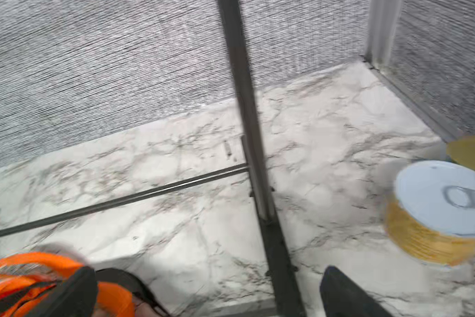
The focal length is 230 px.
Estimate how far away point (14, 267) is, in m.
0.41
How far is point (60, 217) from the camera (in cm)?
44.2
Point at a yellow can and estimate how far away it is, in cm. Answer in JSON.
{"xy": [448, 208], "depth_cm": 20.7}
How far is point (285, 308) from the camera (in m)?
0.23
